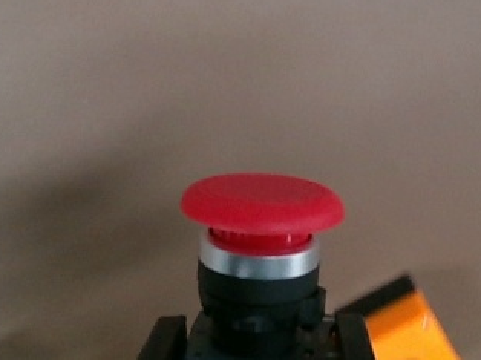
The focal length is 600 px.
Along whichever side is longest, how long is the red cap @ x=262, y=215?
Approximately 1.4 inches.
